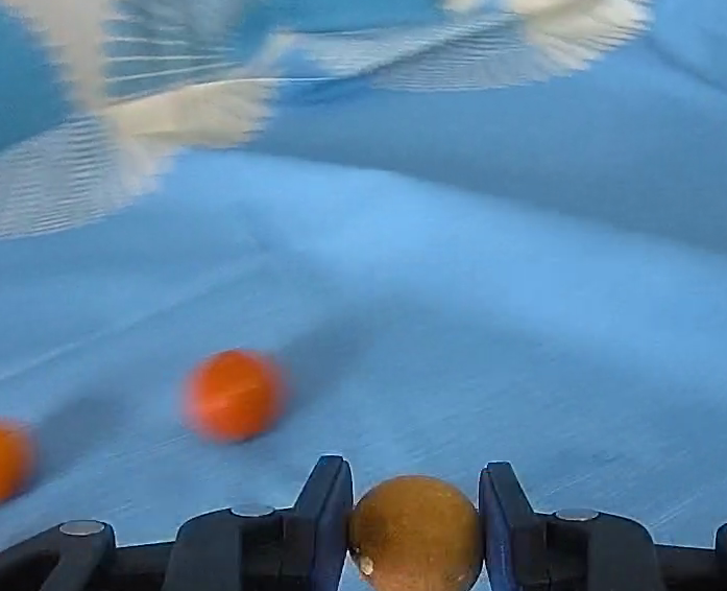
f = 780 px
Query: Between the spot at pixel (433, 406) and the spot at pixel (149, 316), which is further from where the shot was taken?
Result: The spot at pixel (149, 316).
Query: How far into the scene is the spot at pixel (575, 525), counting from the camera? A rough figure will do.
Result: 10cm.
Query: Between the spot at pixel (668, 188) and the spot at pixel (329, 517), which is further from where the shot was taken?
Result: The spot at pixel (668, 188).
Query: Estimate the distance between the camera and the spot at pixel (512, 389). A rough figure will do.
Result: 29cm.
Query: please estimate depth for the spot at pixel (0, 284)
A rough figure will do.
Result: 42cm.
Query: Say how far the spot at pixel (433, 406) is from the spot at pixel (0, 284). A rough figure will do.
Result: 27cm.
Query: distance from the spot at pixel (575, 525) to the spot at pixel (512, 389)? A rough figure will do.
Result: 20cm.
